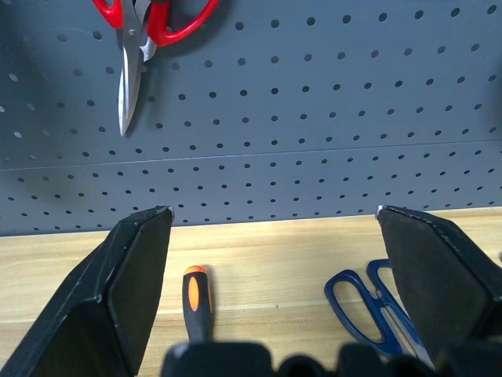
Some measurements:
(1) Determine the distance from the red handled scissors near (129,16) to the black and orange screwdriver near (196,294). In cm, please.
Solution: A string stretched from the red handled scissors near (129,16) to the black and orange screwdriver near (196,294) would measure 20.7 cm.
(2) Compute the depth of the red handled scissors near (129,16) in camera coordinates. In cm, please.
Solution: The camera sees the red handled scissors near (129,16) at a depth of 17.7 cm.
